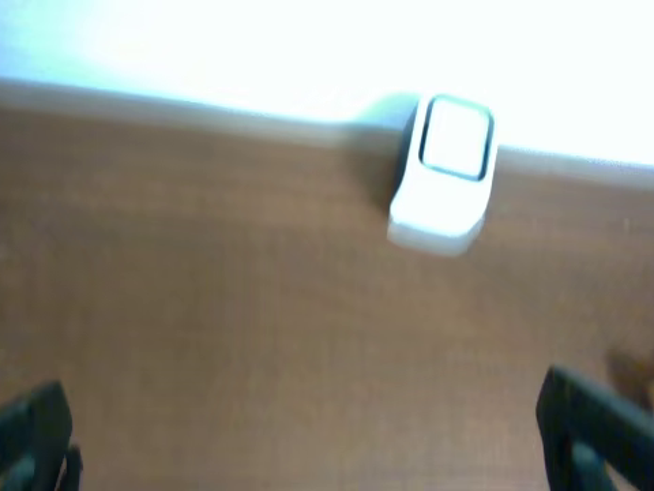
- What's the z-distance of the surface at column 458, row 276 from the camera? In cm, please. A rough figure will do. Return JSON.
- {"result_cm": 48}
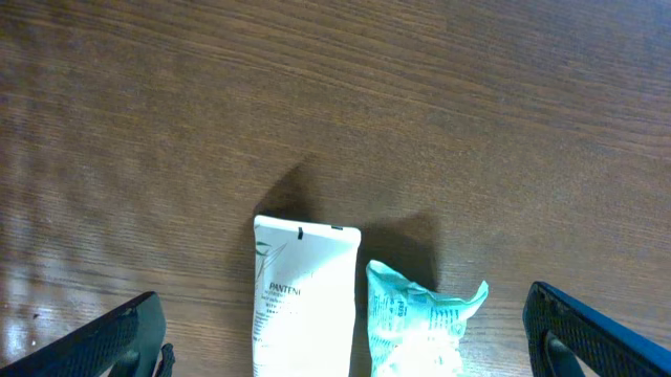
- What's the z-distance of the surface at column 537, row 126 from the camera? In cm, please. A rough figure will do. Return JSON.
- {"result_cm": 24}
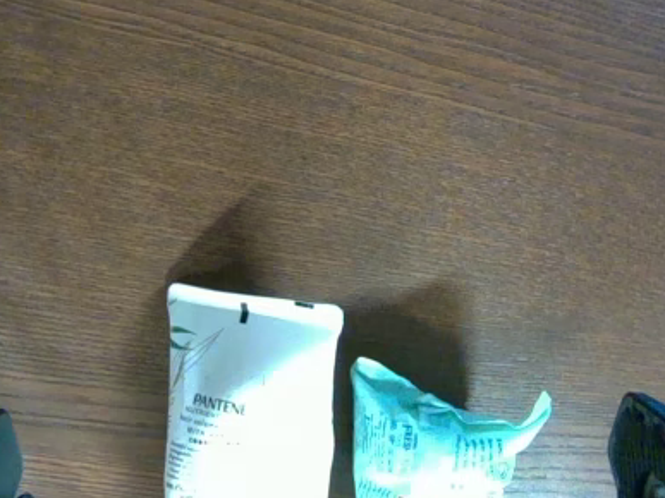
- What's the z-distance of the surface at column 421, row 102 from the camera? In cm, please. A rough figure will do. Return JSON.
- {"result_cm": 23}
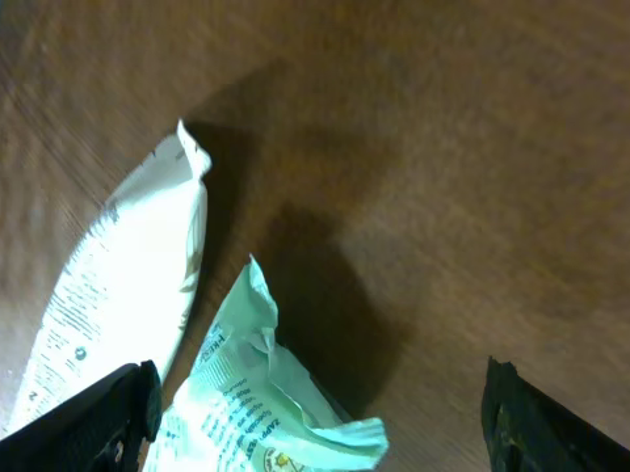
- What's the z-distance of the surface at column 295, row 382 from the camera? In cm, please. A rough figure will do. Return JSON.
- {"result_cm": 12}
